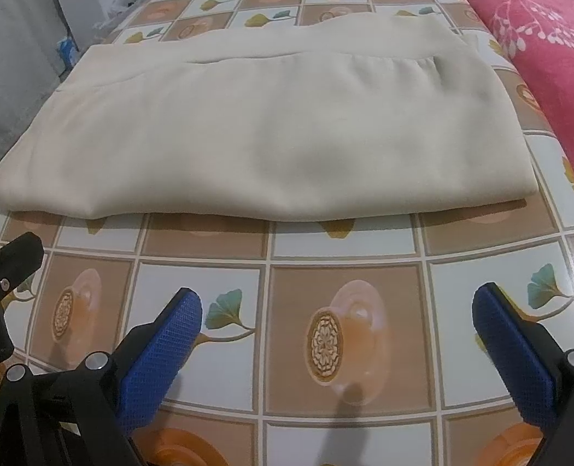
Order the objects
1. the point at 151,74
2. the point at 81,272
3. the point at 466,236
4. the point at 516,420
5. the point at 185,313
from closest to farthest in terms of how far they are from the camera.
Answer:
the point at 185,313 → the point at 516,420 → the point at 466,236 → the point at 81,272 → the point at 151,74

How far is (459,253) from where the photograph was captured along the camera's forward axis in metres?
0.20

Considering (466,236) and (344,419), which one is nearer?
(344,419)

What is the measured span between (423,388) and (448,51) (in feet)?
0.93

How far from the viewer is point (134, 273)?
0.23 meters

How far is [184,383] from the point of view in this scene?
188 mm

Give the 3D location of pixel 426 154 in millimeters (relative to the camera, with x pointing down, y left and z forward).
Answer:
(-53, -94, 212)

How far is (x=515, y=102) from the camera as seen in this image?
0.773 ft

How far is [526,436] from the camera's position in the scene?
0.13m

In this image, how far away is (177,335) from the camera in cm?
9.6

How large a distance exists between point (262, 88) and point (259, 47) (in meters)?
0.07

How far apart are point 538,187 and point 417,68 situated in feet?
0.48

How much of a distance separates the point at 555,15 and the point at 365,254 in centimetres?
48.1

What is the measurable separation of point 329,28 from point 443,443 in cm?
35.3

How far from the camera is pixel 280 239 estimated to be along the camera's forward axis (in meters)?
0.23

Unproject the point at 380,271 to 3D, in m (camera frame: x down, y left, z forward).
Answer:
(0.025, -0.058, 0.205)

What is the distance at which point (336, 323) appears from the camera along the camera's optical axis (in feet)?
0.64

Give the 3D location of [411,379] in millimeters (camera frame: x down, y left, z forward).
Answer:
(85, -67, 169)

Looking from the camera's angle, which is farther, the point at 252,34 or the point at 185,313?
the point at 252,34

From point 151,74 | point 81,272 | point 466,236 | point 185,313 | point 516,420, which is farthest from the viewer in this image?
point 151,74

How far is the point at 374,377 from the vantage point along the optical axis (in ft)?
0.57

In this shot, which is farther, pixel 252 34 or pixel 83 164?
pixel 252 34

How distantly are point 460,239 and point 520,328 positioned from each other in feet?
0.46
